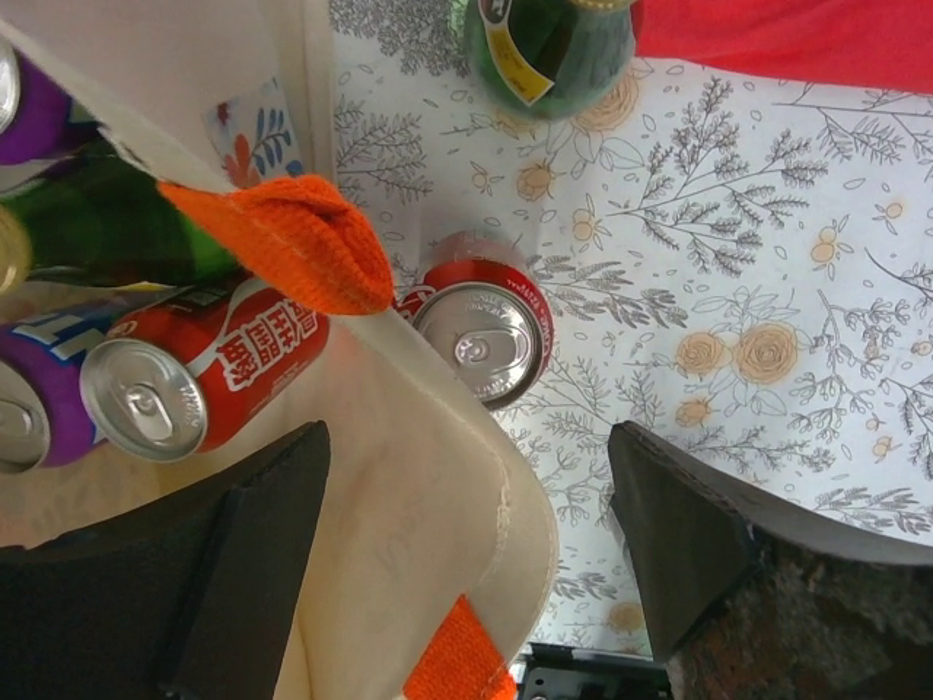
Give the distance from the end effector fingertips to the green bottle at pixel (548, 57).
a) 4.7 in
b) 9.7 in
a

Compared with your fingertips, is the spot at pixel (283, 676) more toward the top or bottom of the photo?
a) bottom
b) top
a

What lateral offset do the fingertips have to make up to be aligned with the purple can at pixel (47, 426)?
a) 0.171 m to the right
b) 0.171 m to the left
b

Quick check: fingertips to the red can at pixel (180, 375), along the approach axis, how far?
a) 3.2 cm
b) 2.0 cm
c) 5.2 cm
c

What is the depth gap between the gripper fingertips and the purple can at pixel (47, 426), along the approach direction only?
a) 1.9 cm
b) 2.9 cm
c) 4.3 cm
c

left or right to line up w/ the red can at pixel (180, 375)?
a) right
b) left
b

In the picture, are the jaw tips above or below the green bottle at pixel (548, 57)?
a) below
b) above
a

